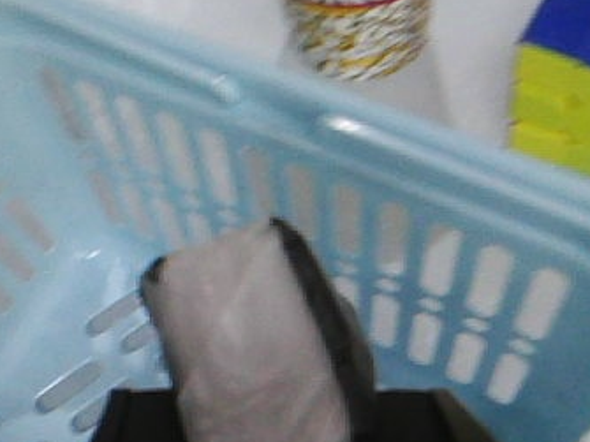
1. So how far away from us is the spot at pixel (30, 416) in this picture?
Approximately 0.430m.
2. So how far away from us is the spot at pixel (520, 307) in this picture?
Approximately 0.320m.
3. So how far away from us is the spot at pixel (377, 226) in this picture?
Approximately 0.321m.
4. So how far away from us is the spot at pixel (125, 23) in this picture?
Approximately 0.314m.
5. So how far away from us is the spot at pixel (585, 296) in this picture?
Approximately 0.286m.
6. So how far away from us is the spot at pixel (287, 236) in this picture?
Approximately 0.108m.
